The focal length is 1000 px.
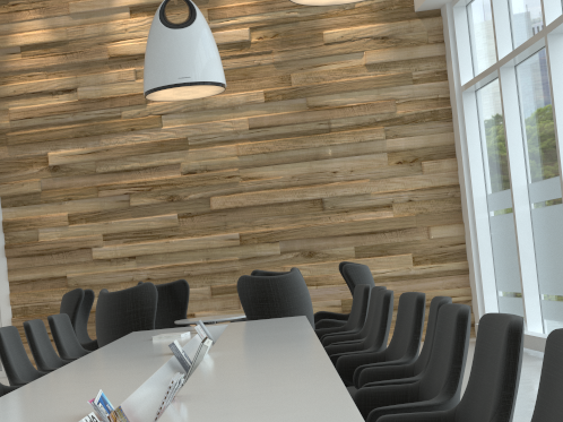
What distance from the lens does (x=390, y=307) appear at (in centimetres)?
630

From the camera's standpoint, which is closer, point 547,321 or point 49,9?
point 547,321

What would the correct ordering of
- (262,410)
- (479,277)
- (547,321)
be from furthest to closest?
(479,277), (547,321), (262,410)

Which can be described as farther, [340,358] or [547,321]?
[547,321]

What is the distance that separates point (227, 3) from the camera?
44.5 feet

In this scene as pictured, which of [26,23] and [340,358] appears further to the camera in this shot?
[26,23]

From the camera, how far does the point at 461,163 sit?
1315 cm

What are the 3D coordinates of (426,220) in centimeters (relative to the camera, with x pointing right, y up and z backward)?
(187, -12, -1334)

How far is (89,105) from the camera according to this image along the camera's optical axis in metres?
13.5

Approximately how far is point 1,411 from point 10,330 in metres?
2.79

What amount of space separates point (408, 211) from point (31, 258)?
5.11m

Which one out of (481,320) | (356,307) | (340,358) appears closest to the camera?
(481,320)

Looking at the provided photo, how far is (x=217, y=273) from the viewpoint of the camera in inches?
526

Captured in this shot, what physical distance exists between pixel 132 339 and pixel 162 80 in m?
3.54

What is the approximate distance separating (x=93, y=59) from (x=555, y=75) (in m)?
6.33

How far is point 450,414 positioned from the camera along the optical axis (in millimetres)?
3642

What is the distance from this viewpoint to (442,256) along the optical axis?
43.7ft

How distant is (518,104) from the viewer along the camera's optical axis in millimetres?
11534

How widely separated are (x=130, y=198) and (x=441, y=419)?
1018cm

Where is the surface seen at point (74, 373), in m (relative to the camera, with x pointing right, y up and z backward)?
(-1.09, -0.86, -5.19)

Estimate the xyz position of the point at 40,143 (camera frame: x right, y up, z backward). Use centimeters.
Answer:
(-331, 93, -1354)

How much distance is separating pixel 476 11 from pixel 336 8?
1841 mm

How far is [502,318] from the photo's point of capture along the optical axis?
344cm
